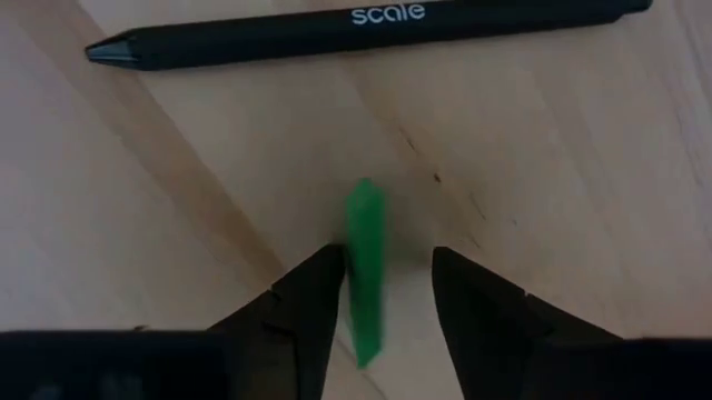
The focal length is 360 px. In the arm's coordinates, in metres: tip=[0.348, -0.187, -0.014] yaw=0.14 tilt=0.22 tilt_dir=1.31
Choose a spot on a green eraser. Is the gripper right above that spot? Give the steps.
Green eraser: pixel (367, 199)
Going straight down, the gripper lands at: (391, 265)
Gap right in the picture: about -0.008 m
Gap up in the picture: about 0.021 m
Picture right, in the arm's axes = (cos(yaw), sin(yaw)) = (cos(0.14), sin(0.14)) = (0.990, 0.140)
Picture up, in the arm's axes = (-sin(yaw), cos(yaw)) = (-0.140, 0.990)
Move = gap right * picture right + gap up * picture up = -0.008 * (0.990, 0.140) + 0.021 * (-0.140, 0.990) = (-0.011, 0.020) m
Target = tip + move = (0.348, -0.187) + (-0.011, 0.020) = (0.337, -0.167) m
Distance to move = sqrt((-0.011)^2 + 0.020^2) = 0.023 m
Lined up (within 0.02 m)? 0.023 >= 0.02, so no
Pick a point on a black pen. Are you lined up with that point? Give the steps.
Black pen: pixel (234, 40)
Going straight down, the gripper lands at: (391, 265)
Gap right in the picture: about -0.040 m
Gap up in the picture: about 0.060 m
Picture right, in the arm's axes = (cos(yaw), sin(yaw)) = (cos(0.14), sin(0.14)) = (0.990, 0.140)
Picture up, in the arm's axes = (-sin(yaw), cos(yaw)) = (-0.140, 0.990)
Move = gap right * picture right + gap up * picture up = -0.040 * (0.990, 0.140) + 0.060 * (-0.140, 0.990) = (-0.048, 0.054) m
Target = tip + move = (0.348, -0.187) + (-0.048, 0.054) = (0.300, -0.133) m
Distance to move = sqrt((-0.048)^2 + 0.054^2) = 0.072 m
Lined up (within 0.02 m)? 0.072 >= 0.02, so no
